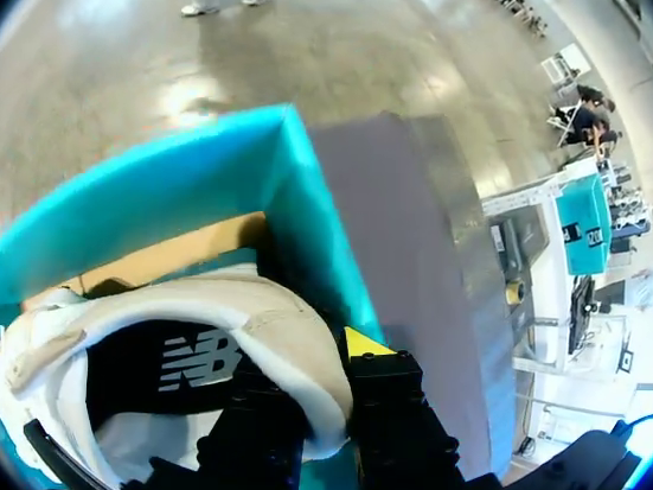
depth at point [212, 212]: 7.0 in.
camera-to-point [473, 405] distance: 11.7 in.
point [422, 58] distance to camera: 58.9 in.
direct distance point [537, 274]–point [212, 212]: 91.3 in.
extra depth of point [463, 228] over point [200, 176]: 7.8 in.
